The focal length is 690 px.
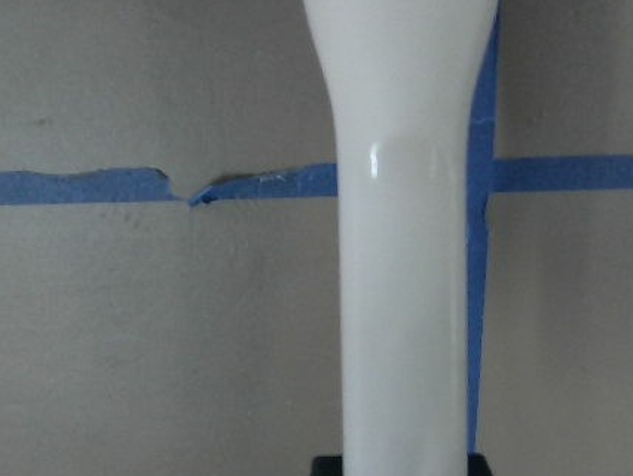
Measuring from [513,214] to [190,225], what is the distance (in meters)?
0.09

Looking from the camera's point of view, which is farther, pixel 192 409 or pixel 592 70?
pixel 192 409

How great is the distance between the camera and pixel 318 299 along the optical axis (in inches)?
8.12

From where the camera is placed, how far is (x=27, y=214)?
20.0cm

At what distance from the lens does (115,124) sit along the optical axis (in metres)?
0.19

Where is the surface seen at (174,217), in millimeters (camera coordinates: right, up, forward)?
(-40, 6, 197)

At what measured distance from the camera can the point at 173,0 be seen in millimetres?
172

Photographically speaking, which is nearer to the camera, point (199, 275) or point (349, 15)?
point (349, 15)

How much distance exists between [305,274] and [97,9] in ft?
0.29

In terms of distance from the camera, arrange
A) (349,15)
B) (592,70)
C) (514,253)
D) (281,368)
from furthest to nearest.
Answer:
(281,368)
(514,253)
(592,70)
(349,15)

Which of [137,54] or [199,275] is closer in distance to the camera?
[137,54]

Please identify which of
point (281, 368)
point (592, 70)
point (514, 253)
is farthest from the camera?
point (281, 368)

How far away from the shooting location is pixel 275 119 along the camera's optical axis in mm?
183

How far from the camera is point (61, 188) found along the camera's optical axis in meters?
0.20

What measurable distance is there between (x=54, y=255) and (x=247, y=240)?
0.06 metres

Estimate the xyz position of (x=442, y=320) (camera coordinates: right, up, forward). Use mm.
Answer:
(22, -15, 122)

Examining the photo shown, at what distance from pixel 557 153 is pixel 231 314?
0.345 ft

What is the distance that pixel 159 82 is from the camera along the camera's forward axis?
18.1 cm

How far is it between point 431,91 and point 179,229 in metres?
0.10

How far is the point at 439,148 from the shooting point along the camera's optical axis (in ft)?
0.39

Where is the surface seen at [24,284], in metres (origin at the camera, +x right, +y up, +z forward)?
(-0.087, -0.014, 0.210)

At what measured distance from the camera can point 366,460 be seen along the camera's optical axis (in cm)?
12.6
